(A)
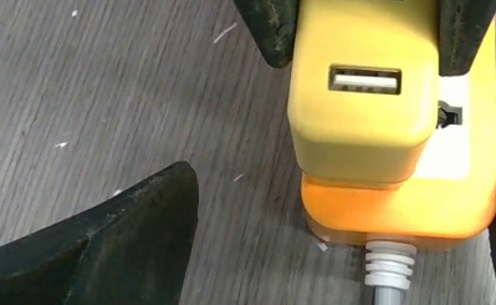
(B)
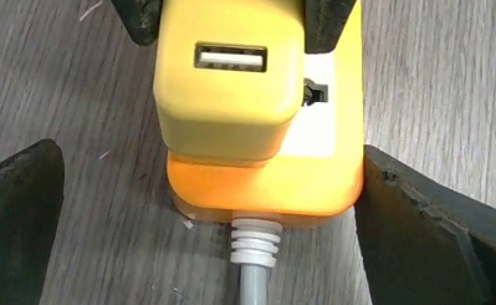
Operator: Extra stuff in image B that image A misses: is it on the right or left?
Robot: right
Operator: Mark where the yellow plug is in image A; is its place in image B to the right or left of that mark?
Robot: left
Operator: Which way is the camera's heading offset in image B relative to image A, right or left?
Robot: right
